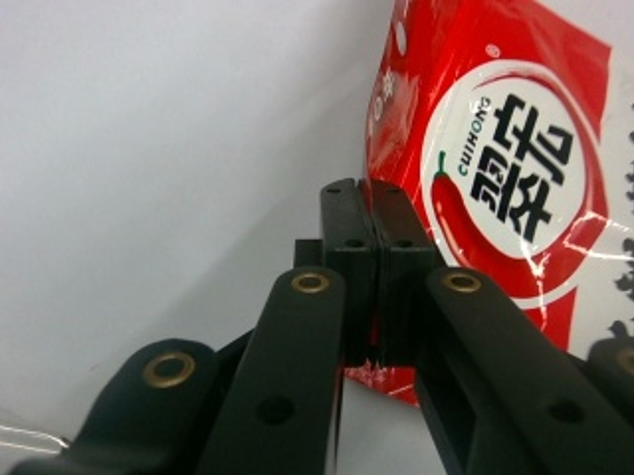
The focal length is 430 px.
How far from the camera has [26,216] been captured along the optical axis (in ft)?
0.376

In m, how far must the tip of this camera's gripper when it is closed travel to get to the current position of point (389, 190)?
0.012

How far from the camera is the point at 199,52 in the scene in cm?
14.2

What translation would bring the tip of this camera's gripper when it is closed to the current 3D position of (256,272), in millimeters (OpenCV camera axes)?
(-25, 14, 10)

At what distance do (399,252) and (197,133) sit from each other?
0.260ft

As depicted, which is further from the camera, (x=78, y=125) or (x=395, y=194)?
(x=78, y=125)

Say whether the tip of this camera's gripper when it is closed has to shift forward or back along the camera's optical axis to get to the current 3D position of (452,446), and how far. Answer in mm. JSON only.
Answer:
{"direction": "back", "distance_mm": 37}

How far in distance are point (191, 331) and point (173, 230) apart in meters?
0.028

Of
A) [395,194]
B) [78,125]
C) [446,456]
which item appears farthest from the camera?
[78,125]

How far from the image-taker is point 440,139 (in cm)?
13.8

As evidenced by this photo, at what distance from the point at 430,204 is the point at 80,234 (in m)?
0.098

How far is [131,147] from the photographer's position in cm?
12.6

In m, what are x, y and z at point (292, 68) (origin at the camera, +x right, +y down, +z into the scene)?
(-0.008, -0.057, 0.145)

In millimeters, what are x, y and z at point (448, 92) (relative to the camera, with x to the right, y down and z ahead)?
(45, -50, 144)

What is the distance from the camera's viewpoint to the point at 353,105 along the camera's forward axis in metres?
0.143

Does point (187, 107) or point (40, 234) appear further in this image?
point (187, 107)

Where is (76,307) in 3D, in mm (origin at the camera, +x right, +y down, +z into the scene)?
(-60, 17, 108)

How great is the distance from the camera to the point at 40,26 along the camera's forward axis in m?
0.137

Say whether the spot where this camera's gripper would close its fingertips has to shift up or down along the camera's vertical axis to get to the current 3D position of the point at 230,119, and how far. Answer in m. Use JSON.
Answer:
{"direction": "up", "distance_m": 0.032}

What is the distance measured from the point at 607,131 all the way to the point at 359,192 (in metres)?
0.103

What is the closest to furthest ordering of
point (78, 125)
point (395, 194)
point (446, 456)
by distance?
point (446, 456) < point (395, 194) < point (78, 125)

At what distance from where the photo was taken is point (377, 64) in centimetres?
15.1

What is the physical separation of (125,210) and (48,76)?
5.1cm

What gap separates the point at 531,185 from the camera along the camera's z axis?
13.7 cm

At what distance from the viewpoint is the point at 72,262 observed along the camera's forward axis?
11.2 centimetres

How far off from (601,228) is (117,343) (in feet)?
0.473

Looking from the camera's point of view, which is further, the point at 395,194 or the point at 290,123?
the point at 290,123
